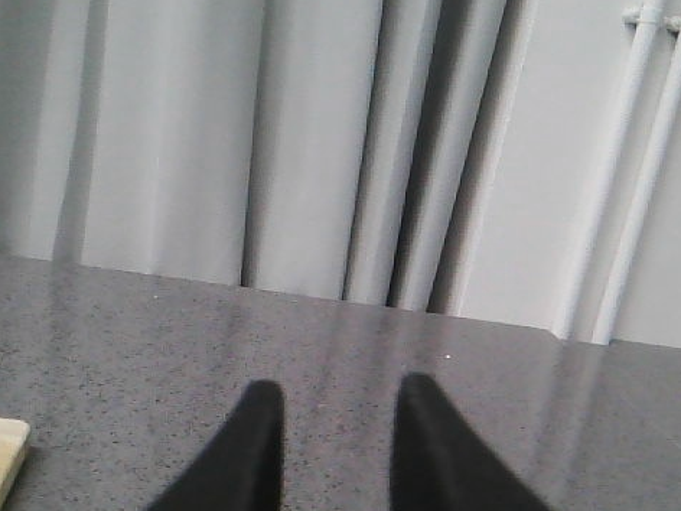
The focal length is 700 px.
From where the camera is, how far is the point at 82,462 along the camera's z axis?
402 mm

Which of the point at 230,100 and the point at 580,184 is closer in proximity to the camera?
the point at 230,100

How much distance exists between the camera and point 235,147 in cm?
71.5

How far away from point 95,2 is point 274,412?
67.5 cm

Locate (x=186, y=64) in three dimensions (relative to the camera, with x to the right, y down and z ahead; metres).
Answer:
(-0.148, -0.184, 0.678)

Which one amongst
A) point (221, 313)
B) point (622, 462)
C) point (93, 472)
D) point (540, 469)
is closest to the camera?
point (93, 472)

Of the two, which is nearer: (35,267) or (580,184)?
(35,267)

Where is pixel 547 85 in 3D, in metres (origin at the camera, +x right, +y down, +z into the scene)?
(0.217, -0.178, 0.735)

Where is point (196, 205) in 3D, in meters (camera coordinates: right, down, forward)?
(-0.147, -0.051, 0.723)

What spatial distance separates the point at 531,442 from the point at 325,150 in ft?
1.16

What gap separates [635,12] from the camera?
710 millimetres

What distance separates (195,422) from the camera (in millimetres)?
465

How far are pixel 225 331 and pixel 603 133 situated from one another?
45.1 centimetres

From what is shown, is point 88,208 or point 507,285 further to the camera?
point 507,285

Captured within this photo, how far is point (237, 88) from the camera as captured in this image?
69.7 centimetres

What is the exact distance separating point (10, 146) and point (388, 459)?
1.587 feet

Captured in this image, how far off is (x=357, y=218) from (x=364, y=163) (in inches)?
2.35

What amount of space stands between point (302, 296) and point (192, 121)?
214 mm

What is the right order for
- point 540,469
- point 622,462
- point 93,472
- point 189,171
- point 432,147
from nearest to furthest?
point 93,472 < point 540,469 < point 622,462 < point 189,171 < point 432,147

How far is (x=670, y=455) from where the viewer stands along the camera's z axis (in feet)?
1.82

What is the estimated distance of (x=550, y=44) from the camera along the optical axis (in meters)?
0.72

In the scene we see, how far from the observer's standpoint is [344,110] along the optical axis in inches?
28.16

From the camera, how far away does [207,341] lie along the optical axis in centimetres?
59.6
